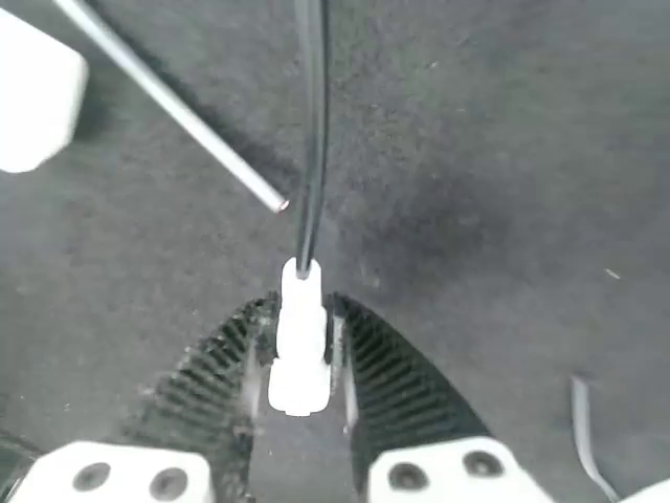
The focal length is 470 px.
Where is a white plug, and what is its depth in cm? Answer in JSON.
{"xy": [300, 351], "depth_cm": 12.2}
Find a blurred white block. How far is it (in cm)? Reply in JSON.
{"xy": [29, 93], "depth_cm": 11.5}
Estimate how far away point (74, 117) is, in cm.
13.0
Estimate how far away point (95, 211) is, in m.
0.152
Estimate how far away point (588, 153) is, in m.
0.121
